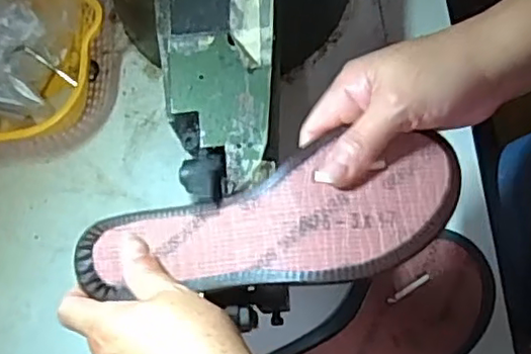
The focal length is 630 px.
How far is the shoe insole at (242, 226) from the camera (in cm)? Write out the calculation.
Edge pixels: (89, 297), (457, 154)
Actual span ≈ 22.8 cm
Span in the image = √((457 − 89)² + (297 − 154)²) = 395 px
Distance = focal length × actual span ÷ span in the image = 630 × 22.8 ÷ 395 = 36.4 cm
